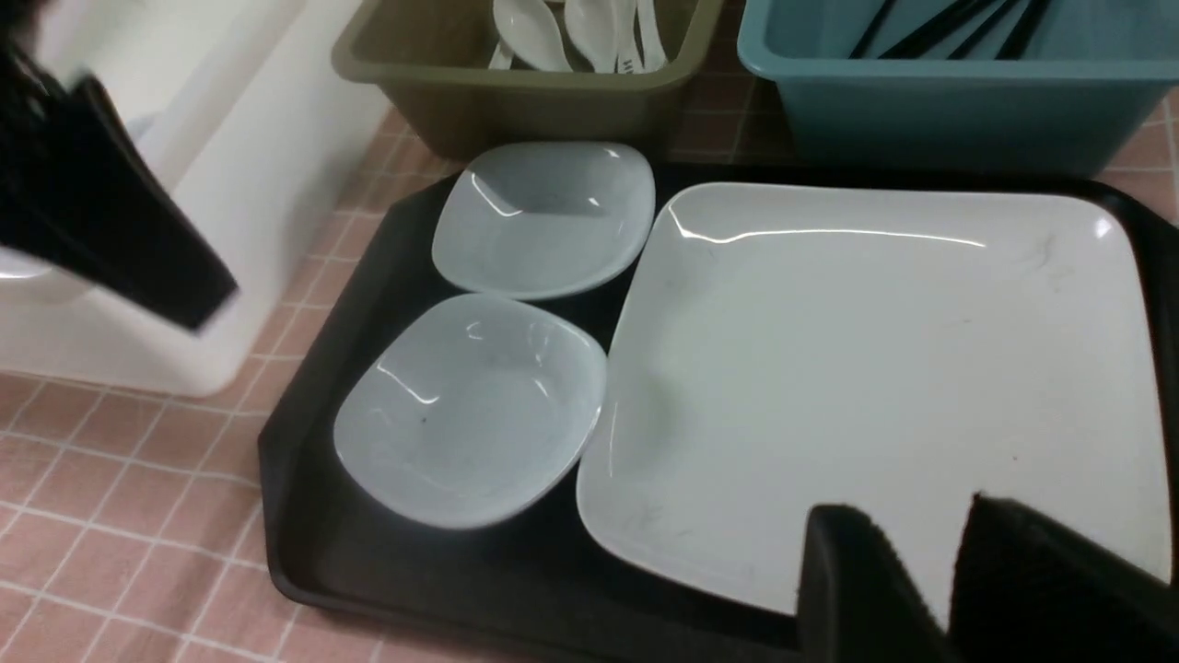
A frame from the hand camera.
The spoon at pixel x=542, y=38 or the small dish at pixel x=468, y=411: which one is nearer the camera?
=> small dish
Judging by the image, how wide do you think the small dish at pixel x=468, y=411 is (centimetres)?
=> 13.2
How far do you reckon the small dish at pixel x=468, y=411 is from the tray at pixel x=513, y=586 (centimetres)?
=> 10.5
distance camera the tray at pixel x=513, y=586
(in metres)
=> 0.394
